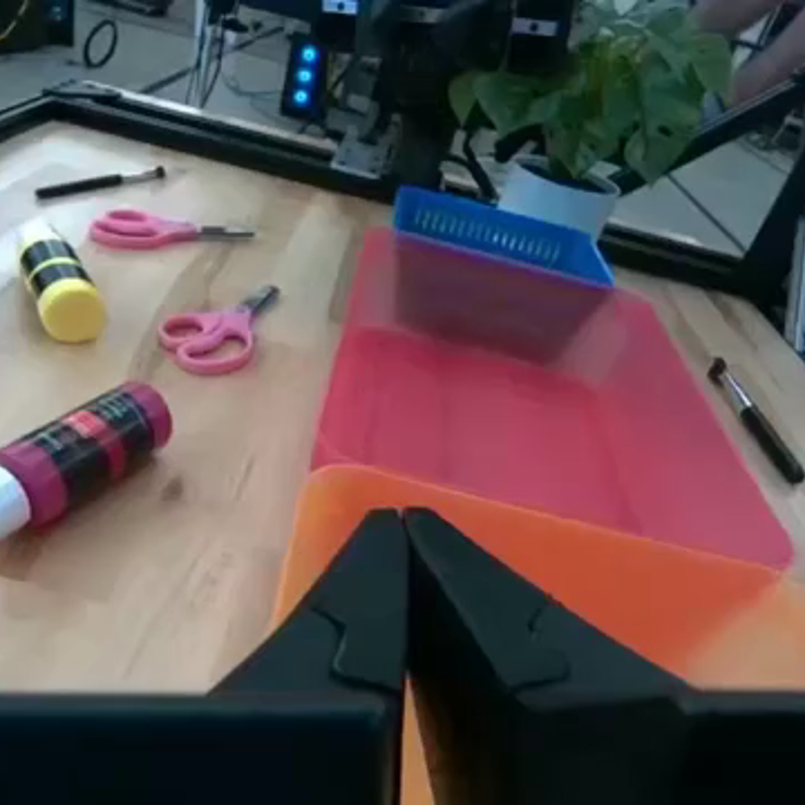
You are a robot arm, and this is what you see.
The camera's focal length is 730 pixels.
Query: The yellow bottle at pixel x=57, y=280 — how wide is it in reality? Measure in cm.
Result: About 2.9 cm.
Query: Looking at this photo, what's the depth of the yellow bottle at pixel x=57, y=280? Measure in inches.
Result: I'd say 15.1 in.
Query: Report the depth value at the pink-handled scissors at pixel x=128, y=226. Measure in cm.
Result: The camera is 52.6 cm from the pink-handled scissors at pixel x=128, y=226.
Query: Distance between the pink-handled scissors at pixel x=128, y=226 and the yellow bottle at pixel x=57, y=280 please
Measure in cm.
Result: 15.6 cm or so.
